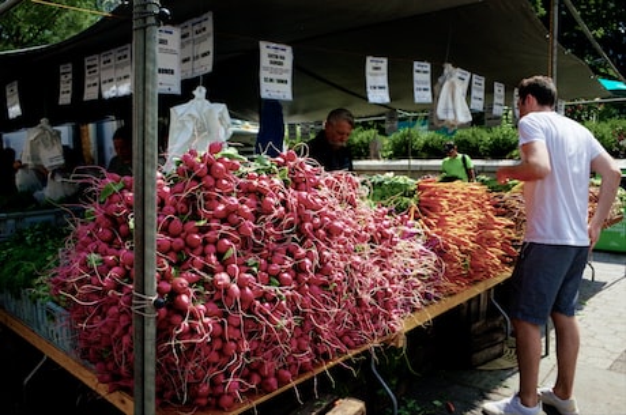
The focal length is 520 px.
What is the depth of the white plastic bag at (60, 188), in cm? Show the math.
Edges: (43, 188), (77, 188)
Actual span ≈ 32.6 cm
Apparent span = 77 - 43 = 34 px
Depth = focal length × actual span / apparent span = 520 × 32.6 / 34 = 498.6 cm
